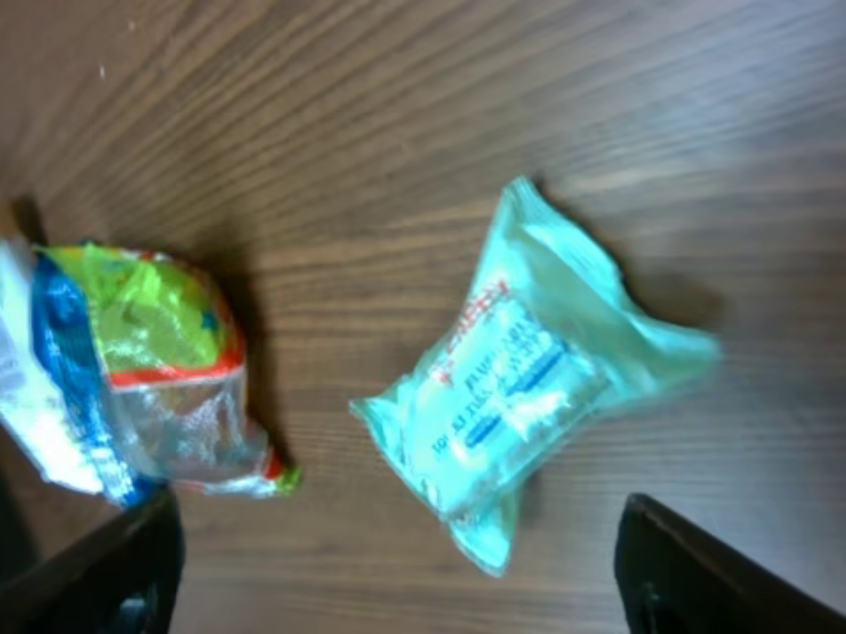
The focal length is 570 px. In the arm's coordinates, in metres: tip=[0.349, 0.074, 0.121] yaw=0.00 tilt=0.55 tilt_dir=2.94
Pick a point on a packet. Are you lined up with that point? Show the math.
Packet: pixel (552, 354)
Spot straight below the gripper: (560, 345)
Offset right in the image ≈ -0.002 m
Offset up in the image ≈ -0.003 m
Image right, in the arm's axes = (cos(yaw), sin(yaw)) = (cos(0.00), sin(0.00)) = (1.000, 0.000)
Image up, in the arm's axes = (-sin(yaw), cos(yaw)) = (0.000, 1.000)
Move = offset right * image right + offset up * image up = -0.002 * (1.000, 0.000) + (-0.003) * (0.000, 1.000) = (-0.002, -0.003) m
Goal = tip + move = (0.349, 0.074) + (-0.002, -0.003) = (0.347, 0.071) m
Distance to move = sqrt((-0.002)^2 + (-0.003)^2) = 0.004 m
Lined up (within 0.02 m)? 0.004 < 0.02, so yes
